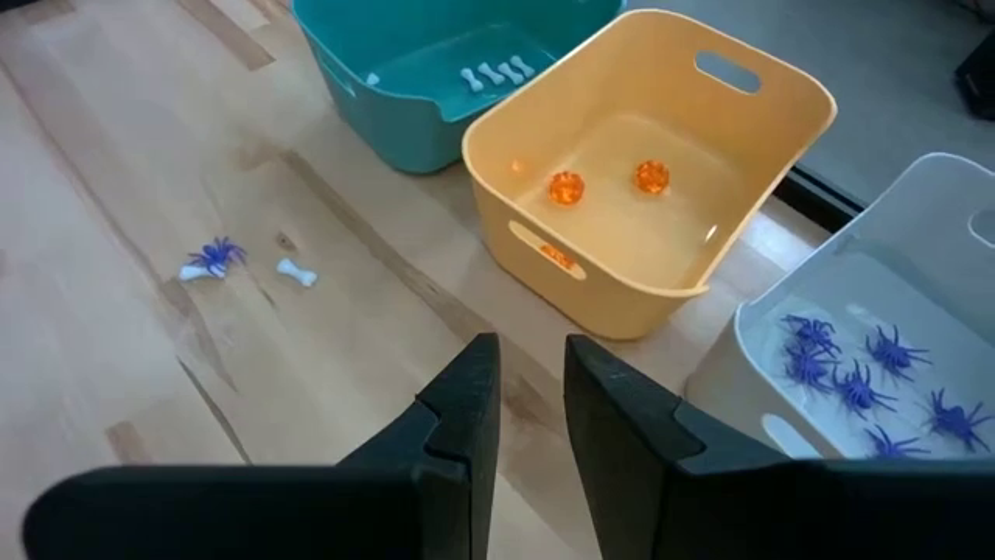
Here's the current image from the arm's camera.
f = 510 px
the spider at (955, 422) offset left or right of the jaws: right 23.6 cm
jaw tip to the orange bin at (638, 101) distance: 32.0 cm
the bone at (305, 277) side relative to gripper (left/right): left
the teal bin at (395, 47) left/right of gripper: left
the teal bin at (395, 47) forward offset from the gripper tips along the gripper's axis: 34.3 cm
the spider at (955, 422) ahead of fingertips along the approach axis: 12.8 cm
